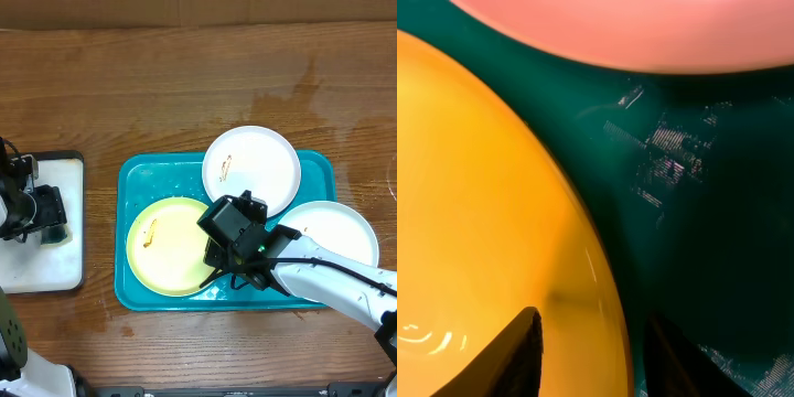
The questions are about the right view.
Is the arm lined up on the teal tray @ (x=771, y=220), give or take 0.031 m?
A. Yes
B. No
B
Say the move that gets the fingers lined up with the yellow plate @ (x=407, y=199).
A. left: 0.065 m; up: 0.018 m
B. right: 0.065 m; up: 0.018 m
A
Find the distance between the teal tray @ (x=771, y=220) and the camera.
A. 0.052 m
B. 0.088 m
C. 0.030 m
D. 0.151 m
B
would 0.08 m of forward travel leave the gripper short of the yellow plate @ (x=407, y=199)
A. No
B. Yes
A
